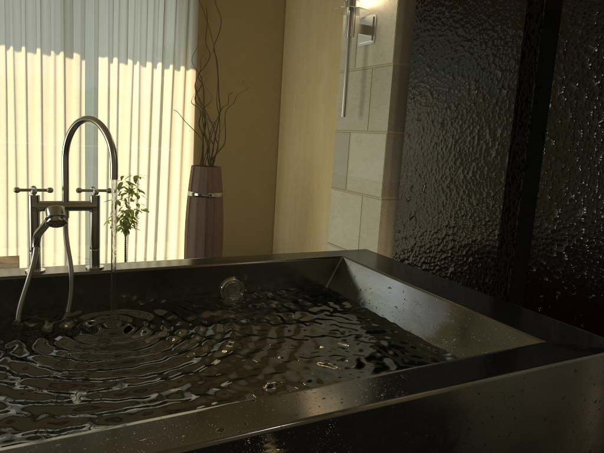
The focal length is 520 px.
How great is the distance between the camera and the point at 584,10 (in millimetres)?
1588

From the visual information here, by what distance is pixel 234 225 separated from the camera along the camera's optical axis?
163 inches

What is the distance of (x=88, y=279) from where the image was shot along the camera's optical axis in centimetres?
157

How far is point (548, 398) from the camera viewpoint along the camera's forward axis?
1106mm

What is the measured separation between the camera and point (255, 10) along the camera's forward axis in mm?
3942

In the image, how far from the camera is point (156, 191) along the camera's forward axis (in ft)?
12.4

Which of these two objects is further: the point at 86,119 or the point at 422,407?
the point at 86,119

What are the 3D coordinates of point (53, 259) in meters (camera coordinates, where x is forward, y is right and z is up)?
(3.54, -1.68, -0.28)

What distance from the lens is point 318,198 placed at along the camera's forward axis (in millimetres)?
3649

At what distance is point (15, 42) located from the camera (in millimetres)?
3221

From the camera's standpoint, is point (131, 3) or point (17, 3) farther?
point (131, 3)

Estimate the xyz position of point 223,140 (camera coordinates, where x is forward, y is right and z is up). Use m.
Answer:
(3.99, -0.60, 0.60)

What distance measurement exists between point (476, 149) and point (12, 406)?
1.67 metres

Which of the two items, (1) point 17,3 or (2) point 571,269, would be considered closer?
(2) point 571,269

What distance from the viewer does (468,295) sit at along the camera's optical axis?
5.11 ft

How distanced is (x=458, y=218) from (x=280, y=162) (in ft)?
7.56

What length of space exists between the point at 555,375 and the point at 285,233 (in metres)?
3.10

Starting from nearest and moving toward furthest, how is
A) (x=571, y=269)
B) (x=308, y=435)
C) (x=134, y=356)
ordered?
1. (x=308, y=435)
2. (x=134, y=356)
3. (x=571, y=269)

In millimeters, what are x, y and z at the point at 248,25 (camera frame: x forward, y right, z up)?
(3935, -406, 1456)

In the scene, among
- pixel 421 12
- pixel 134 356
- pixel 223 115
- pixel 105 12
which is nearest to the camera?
pixel 134 356

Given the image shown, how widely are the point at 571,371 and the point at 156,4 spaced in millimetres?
3409

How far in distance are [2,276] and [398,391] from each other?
3.77 feet

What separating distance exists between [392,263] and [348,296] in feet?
0.68
